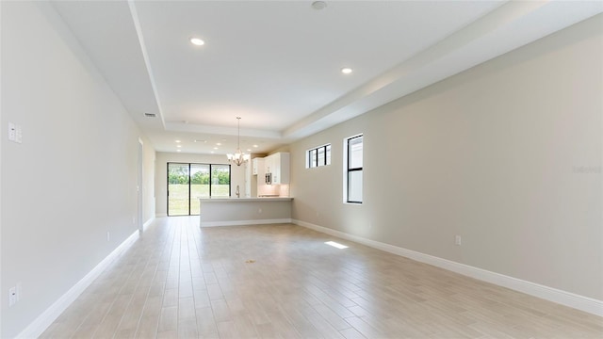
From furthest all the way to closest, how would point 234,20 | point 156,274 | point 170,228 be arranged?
point 170,228 > point 156,274 > point 234,20

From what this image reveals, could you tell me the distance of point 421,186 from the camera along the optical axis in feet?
15.0

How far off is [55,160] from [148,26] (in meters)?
1.56

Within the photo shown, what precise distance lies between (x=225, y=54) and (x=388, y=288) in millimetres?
3281

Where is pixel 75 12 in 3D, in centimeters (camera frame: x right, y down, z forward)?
(-182, -127, 253)

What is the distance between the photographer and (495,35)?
9.86 feet

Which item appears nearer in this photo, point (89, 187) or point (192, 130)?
point (89, 187)

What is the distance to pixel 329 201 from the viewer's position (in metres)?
7.27

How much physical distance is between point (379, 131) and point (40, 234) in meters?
4.77

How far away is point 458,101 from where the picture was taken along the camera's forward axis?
400cm

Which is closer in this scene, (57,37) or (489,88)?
(57,37)

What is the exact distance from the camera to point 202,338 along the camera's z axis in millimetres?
2207

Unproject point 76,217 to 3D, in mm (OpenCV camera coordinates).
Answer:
(-2209, 468, 3076)

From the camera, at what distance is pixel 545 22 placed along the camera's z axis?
2.77 meters

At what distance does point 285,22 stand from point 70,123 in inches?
88.0

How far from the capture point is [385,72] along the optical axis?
4.41m

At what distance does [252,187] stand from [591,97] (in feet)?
36.1

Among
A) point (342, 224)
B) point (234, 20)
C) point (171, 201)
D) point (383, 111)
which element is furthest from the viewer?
point (171, 201)

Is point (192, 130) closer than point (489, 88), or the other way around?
point (489, 88)

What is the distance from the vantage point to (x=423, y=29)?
129 inches

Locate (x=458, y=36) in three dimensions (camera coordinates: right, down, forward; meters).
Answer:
(1.65, -1.41, 3.30)

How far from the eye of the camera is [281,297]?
3057 mm

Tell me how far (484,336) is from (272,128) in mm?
6947
